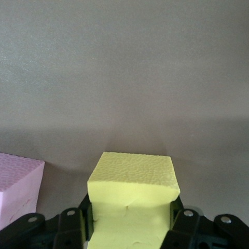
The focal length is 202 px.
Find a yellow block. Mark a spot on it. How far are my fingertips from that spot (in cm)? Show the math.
Where the fingertips would meet: pixel (133, 202), depth ≈ 16.4 cm
Yellow block: pixel (133, 184), depth ≈ 12.8 cm
Forward = object depth - fingertip depth = 12.8 - 16.4 = -3.6 cm
Right of the fingertips ≈ 0.2 cm
Down from the fingertips ≈ -2.5 cm
Distance = √(forward² + right² + down²) = √((-3.6)² + 0.2² + (-2.5)²) = 4.4 cm
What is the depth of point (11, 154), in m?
0.175
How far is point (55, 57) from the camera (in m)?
0.166
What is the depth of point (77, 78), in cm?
16.9
